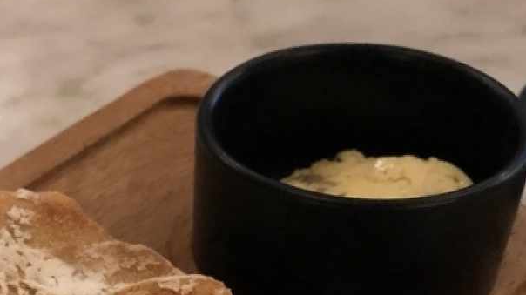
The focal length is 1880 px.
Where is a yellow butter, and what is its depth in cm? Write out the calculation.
Position in the image: (378, 176)
Edge pixels: (285, 177), (469, 180)
Size in the image = √((469 − 285)² + (180 − 177)²) = 184 px
Actual size ≈ 4.0 cm
Distance = focal length × actual size / size in the image = 1880 × 4.0 / 184 = 40.9 cm
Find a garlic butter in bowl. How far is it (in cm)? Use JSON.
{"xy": [357, 191], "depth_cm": 40.4}
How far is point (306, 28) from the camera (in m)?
0.53
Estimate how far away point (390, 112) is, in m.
0.41
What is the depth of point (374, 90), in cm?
41.4
